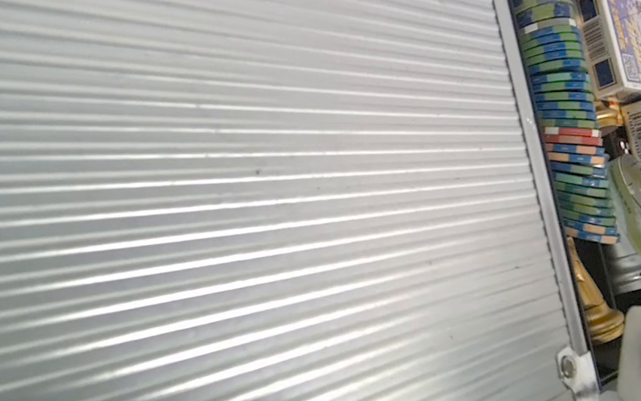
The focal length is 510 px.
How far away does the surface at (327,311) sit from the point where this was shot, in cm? 11.2 cm
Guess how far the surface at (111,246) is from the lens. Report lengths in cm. 9.0 cm
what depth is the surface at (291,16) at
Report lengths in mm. 123 mm
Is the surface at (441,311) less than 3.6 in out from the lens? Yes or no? No
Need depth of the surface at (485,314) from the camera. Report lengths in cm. 13.8 cm
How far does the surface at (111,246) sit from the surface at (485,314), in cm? 9.7 cm
